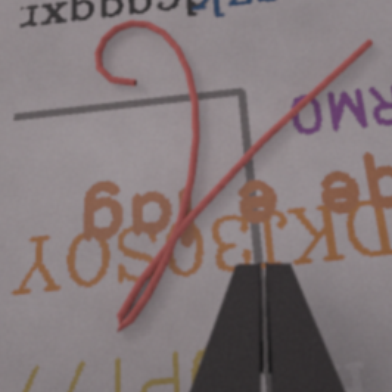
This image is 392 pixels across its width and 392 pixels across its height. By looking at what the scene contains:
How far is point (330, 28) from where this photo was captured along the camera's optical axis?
0.17 meters

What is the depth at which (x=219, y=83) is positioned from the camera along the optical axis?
178mm

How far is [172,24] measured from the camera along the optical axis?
7.43 inches

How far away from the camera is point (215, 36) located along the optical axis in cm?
18.3

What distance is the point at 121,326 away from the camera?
0.529 ft

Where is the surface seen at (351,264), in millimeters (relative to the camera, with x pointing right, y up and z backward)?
(61, -26, -151)

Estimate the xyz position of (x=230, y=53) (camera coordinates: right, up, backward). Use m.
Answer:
(0.017, 0.064, -0.180)

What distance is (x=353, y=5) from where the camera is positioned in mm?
173

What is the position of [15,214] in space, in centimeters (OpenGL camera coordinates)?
(-7.2, -0.7, -18.3)

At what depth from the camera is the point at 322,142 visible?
0.16m

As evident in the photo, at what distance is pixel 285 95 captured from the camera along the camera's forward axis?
171 millimetres

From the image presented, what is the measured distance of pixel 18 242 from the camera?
0.592ft
